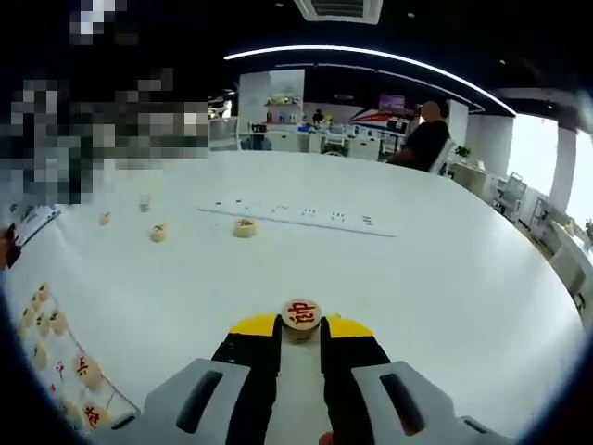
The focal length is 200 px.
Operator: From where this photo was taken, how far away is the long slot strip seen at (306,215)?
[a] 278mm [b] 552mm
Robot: a
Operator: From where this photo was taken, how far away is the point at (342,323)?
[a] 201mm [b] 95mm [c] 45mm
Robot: b
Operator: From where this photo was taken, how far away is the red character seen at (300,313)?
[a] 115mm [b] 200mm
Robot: a
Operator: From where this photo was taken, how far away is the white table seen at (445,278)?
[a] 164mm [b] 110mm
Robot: a
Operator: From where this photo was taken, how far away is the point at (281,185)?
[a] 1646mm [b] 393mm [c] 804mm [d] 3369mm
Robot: b
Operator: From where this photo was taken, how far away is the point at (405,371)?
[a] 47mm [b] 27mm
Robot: a
